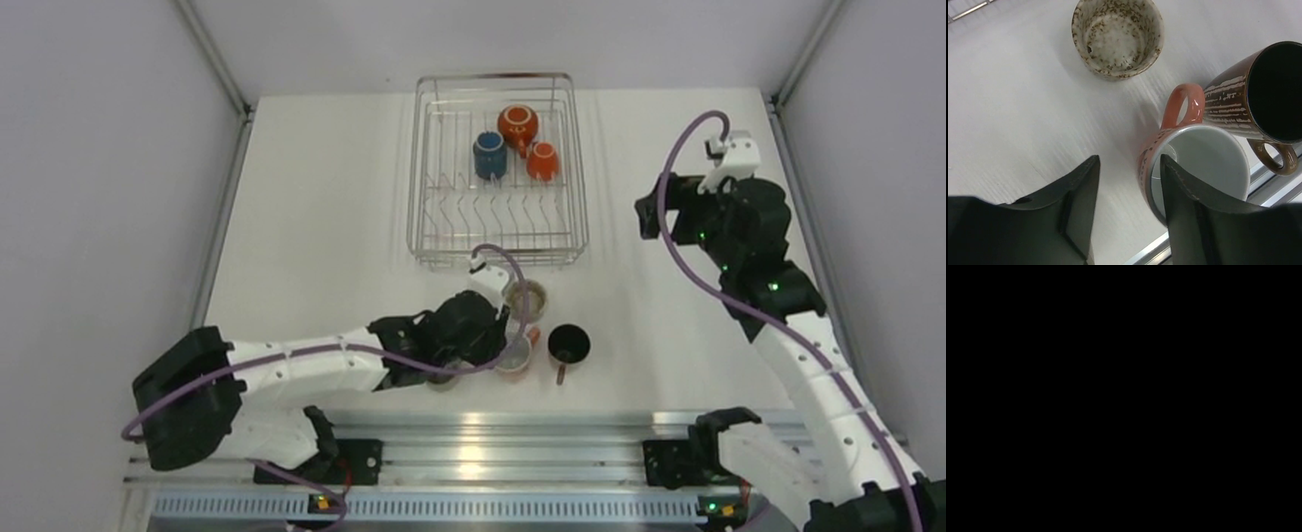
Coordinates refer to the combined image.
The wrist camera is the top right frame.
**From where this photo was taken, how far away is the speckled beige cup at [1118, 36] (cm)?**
19.8 cm

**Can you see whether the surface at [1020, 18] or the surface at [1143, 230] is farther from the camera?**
the surface at [1143, 230]

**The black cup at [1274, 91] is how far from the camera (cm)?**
17.5 cm

